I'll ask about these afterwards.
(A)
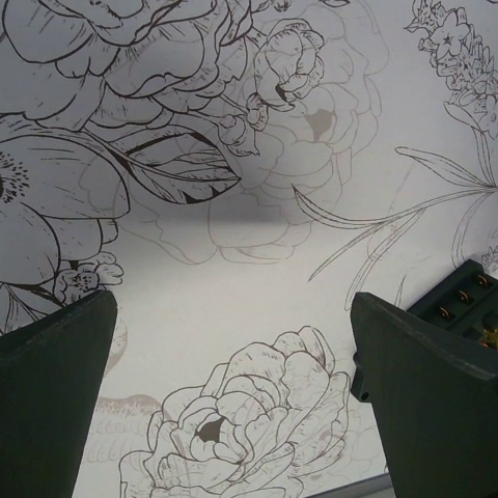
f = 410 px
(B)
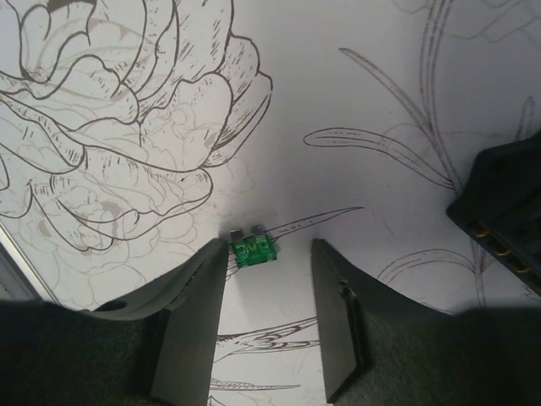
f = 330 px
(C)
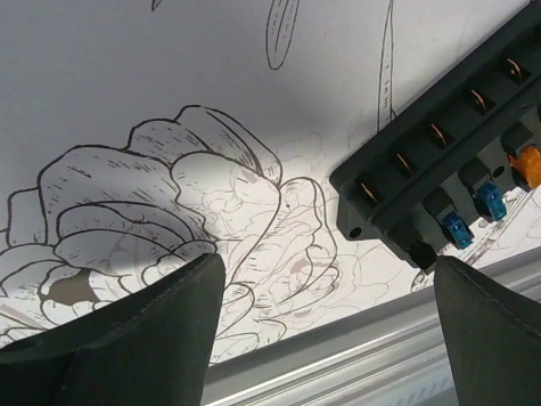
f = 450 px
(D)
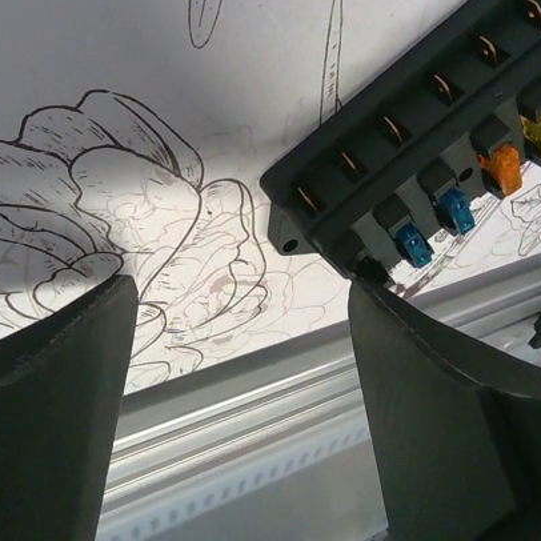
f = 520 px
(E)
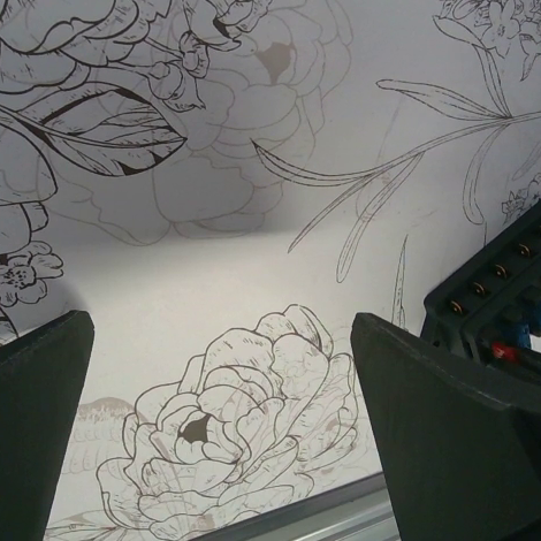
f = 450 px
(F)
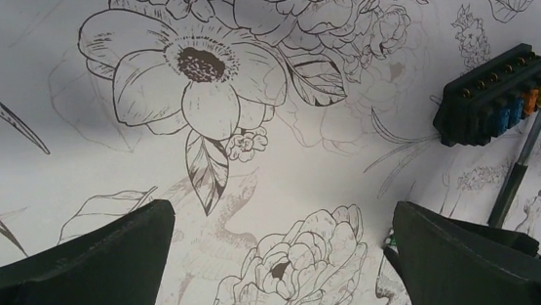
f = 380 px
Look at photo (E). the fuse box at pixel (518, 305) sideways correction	right by 15 centimetres
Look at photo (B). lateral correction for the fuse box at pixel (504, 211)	right by 9 centimetres
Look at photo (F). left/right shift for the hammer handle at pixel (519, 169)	right by 24 centimetres
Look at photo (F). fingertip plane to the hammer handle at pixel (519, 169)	16 centimetres
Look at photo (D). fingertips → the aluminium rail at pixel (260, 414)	14 centimetres
